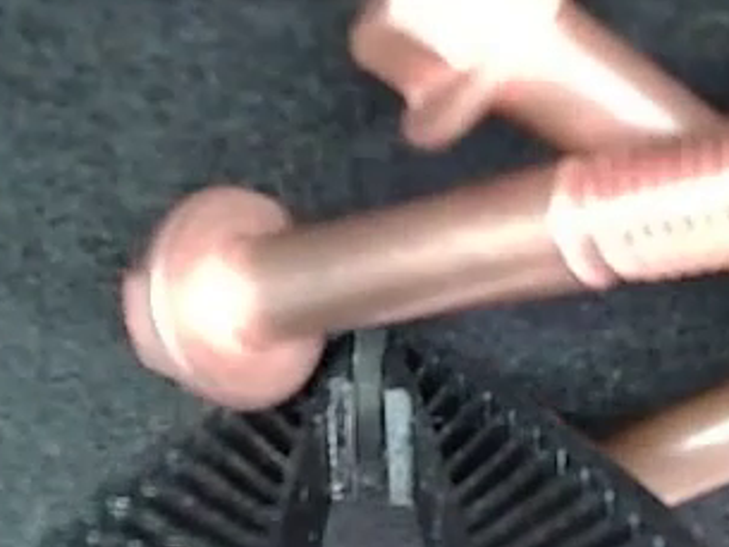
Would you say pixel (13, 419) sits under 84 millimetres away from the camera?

no

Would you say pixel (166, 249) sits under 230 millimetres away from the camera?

yes

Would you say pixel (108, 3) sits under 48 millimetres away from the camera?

no

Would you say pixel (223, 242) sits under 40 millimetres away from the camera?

no

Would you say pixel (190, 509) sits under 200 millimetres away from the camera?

yes

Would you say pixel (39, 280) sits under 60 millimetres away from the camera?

no

